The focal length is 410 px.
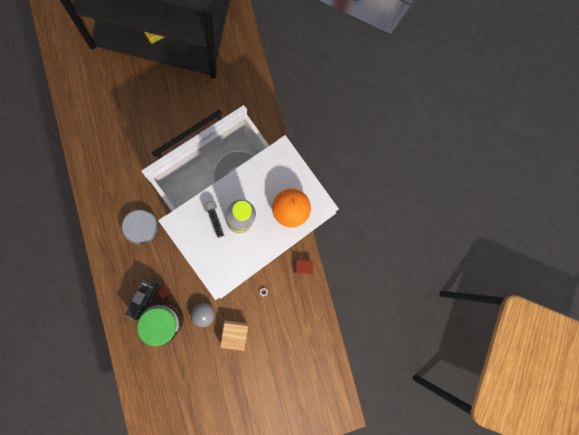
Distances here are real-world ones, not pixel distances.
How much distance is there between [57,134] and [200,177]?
1086 millimetres

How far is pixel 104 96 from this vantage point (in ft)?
3.451

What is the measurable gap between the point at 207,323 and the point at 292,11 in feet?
4.970

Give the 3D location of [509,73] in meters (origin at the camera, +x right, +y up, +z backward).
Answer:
(1.079, 0.702, -2.022)

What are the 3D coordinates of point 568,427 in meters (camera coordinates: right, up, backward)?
(0.919, -0.690, -1.361)

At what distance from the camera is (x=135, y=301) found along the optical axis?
3.077 ft

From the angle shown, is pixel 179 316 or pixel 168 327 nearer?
pixel 168 327

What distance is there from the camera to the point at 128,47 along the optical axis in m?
1.061

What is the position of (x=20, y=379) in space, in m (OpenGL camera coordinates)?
(-1.008, -0.605, -1.546)

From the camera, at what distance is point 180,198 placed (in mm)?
904

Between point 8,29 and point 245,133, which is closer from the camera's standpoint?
point 245,133

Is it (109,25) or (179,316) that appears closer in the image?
(179,316)

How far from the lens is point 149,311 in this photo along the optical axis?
2.878 ft

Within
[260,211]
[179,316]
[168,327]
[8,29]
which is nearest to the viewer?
[260,211]

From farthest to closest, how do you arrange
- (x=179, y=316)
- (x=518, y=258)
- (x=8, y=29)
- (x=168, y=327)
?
(x=518, y=258), (x=8, y=29), (x=179, y=316), (x=168, y=327)

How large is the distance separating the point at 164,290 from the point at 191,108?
18.55 inches

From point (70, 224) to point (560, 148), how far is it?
7.394 ft

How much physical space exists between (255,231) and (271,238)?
0.034m

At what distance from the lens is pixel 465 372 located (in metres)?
1.808

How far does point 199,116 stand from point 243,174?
36.2cm

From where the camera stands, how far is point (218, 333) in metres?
1.025

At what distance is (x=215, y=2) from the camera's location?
3.168 ft

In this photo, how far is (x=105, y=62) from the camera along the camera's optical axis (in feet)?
3.485
